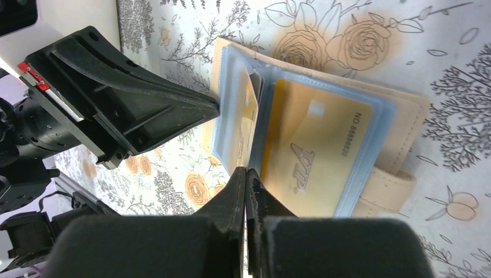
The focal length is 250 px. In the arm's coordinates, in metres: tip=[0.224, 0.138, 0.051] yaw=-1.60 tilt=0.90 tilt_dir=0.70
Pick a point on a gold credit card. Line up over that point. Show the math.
Gold credit card: pixel (319, 121)
Going straight down, the gripper lands at: (264, 164)
Gap right in the image ≈ 0.035 m
Gap up in the image ≈ 0.032 m
Image right, in the arm's axes = (cos(yaw), sin(yaw)) = (cos(-1.60), sin(-1.60)) = (-0.029, -1.000)
Image up, in the arm's axes = (-sin(yaw), cos(yaw)) = (1.000, -0.029)
Move = gap right · image right + gap up · image up = 0.035 · (-0.029, -1.000) + 0.032 · (1.000, -0.029) = (0.031, -0.036) m
Goal = tip + move = (0.224, 0.138) + (0.031, -0.036) = (0.255, 0.102) m
Distance to move = √(0.031² + (-0.036)²) = 0.048 m
Lined up before moving (within 0.02 m)? 0.048 ≥ 0.02, so no
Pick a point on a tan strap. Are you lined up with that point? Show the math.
Tan strap: pixel (387, 188)
Going straight down, the gripper lands at: (264, 164)
Gap right in the image ≈ 0.068 m
Gap up in the image ≈ -0.003 m
Image right, in the arm's axes = (cos(yaw), sin(yaw)) = (cos(-1.60), sin(-1.60)) = (-0.029, -1.000)
Image up, in the arm's axes = (-sin(yaw), cos(yaw)) = (1.000, -0.029)
Move = gap right · image right + gap up · image up = 0.068 · (-0.029, -1.000) + (-0.003) · (1.000, -0.029) = (-0.005, -0.068) m
Goal = tip + move = (0.224, 0.138) + (-0.005, -0.068) = (0.219, 0.070) m
Distance to move = √((-0.005)² + (-0.068)²) = 0.068 m
Lined up (within 0.02 m)? 0.068 ≥ 0.02, so no
